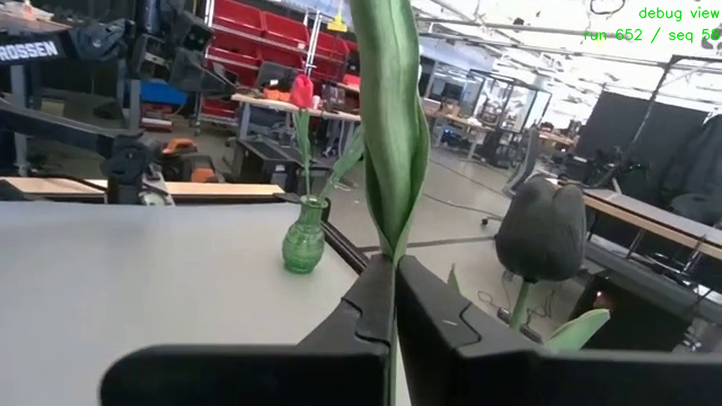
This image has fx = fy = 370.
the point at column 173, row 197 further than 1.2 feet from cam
Yes
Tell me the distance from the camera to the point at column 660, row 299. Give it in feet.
6.4 feet
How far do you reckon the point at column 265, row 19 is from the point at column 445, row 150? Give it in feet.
10.6 feet
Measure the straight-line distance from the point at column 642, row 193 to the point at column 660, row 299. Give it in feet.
4.3 feet
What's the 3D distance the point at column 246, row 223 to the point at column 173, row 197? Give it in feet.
0.5 feet
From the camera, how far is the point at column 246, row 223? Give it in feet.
2.5 feet
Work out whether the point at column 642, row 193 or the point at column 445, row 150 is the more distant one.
The point at column 445, row 150
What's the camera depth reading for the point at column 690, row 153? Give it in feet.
10.6 feet
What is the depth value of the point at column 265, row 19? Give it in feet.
12.8 feet
